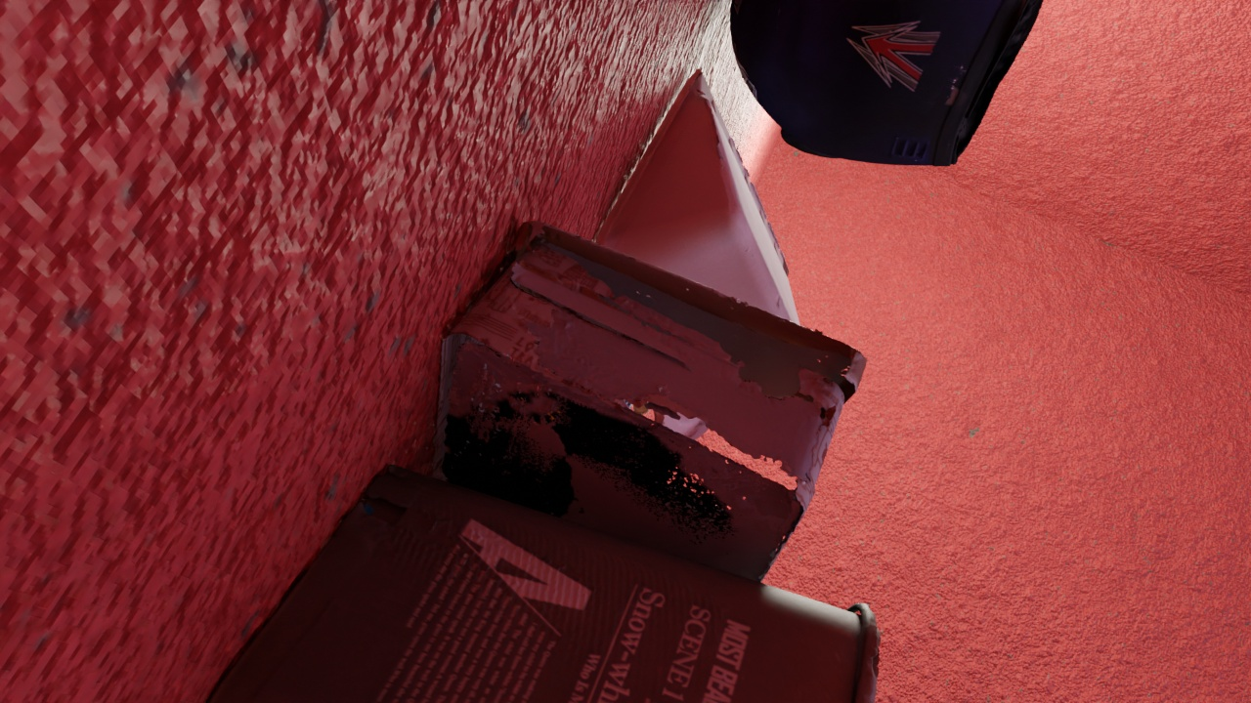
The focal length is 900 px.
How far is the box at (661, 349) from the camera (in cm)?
45.9
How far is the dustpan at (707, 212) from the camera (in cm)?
72.9
